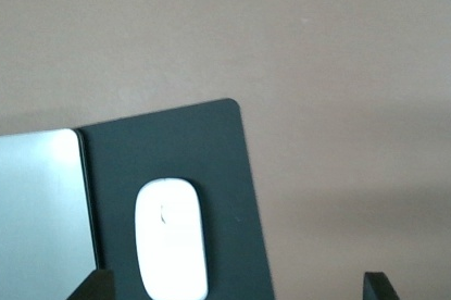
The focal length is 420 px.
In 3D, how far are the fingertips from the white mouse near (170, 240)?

21.6 cm

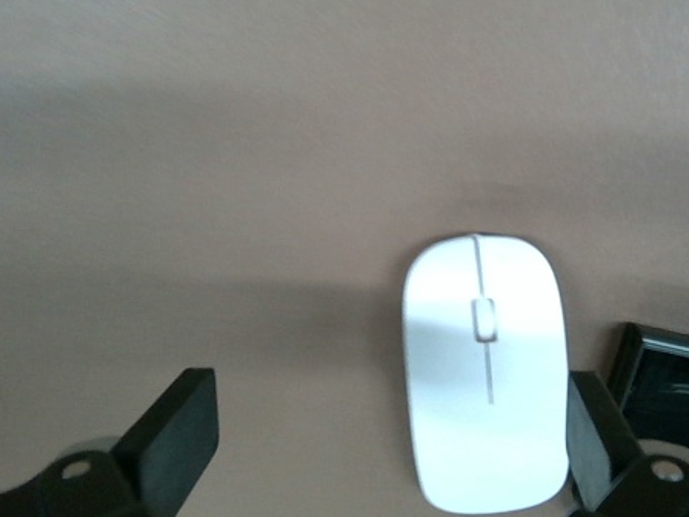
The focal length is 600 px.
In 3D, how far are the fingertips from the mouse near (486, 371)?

5.5 cm

